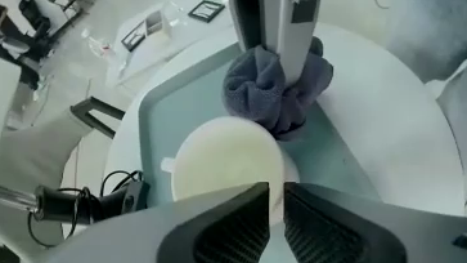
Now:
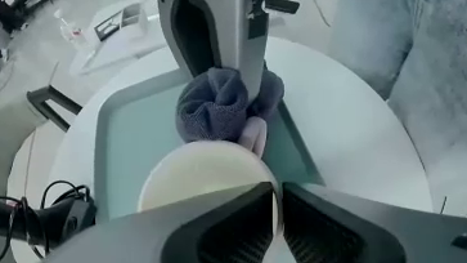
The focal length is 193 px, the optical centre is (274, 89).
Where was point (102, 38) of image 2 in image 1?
[130, 48]
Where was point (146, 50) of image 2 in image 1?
[173, 53]
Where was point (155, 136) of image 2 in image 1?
[193, 120]
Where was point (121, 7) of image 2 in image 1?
[142, 18]
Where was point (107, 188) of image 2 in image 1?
[154, 172]
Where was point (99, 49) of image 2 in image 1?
[130, 59]
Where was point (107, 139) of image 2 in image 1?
[151, 130]
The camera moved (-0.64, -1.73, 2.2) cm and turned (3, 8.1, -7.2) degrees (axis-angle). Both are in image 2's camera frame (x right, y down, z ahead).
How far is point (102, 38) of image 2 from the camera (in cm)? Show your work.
In image 1: (130, 48)
Lens distortion: too large to triangulate
Depth ~ 67.1 cm
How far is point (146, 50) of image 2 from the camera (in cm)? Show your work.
In image 1: (173, 53)
Lens distortion: too large to triangulate
Depth ~ 66.3 cm
